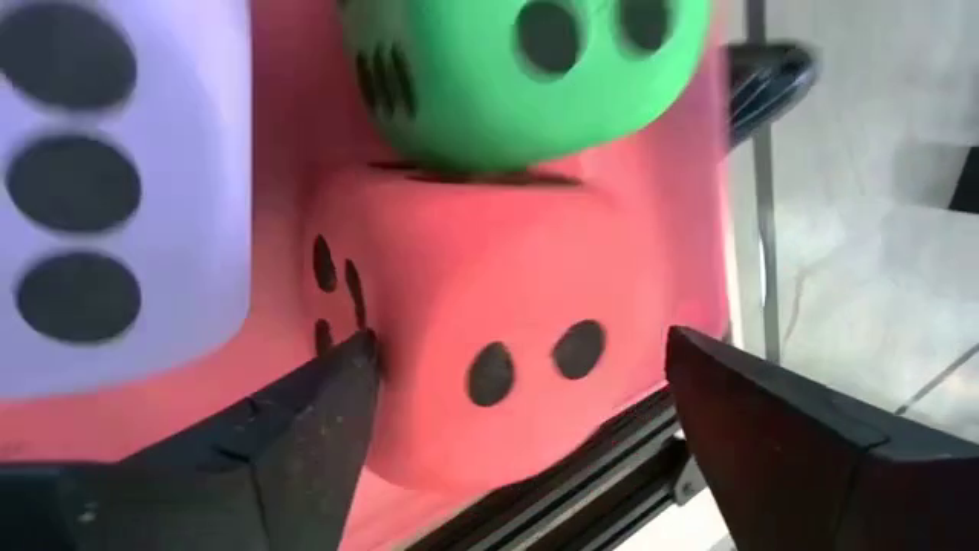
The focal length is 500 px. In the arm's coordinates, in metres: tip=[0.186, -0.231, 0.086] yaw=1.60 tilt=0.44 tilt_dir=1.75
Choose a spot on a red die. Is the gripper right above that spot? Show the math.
Red die: pixel (505, 331)
Spot straight below the gripper: (524, 347)
Gap right in the image ~ -0.005 m
Gap up in the image ~ 0.005 m
Image right, in the arm's axes = (cos(yaw), sin(yaw)) = (cos(1.60), sin(1.60)) = (-0.029, 1.000)
Image up, in the arm's axes = (-sin(yaw), cos(yaw)) = (-1.000, -0.029)
Move = gap right * image right + gap up * image up = -0.005 * (-0.029, 1.000) + 0.005 * (-1.000, -0.029) = (-0.005, -0.005) m
Goal = tip + move = (0.186, -0.231) + (-0.005, -0.005) = (0.181, -0.236) m
Distance to move = sqrt((-0.005)**2 + (-0.005)**2) = 0.007 m
Lined up (within 0.02 m)? 0.007 < 0.02, so yes
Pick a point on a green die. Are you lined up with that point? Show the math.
Green die: pixel (520, 69)
Spot straight below the gripper: (524, 347)
Gap right in the image ~ 0.003 m
Gap up in the image ~ 0.060 m
Image right, in the arm's axes = (cos(yaw), sin(yaw)) = (cos(1.60), sin(1.60)) = (-0.029, 1.000)
Image up, in the arm's axes = (-sin(yaw), cos(yaw)) = (-1.000, -0.029)
Move = gap right * image right + gap up * image up = 0.003 * (-0.029, 1.000) + 0.060 * (-1.000, -0.029) = (-0.060, 0.001) m
Goal = tip + move = (0.186, -0.231) + (-0.060, 0.001) = (0.126, -0.230) m
Distance to move = sqrt((-0.060)**2 + 0.001**2) = 0.060 m
Lined up (within 0.02 m)? 0.060 >= 0.02, so no
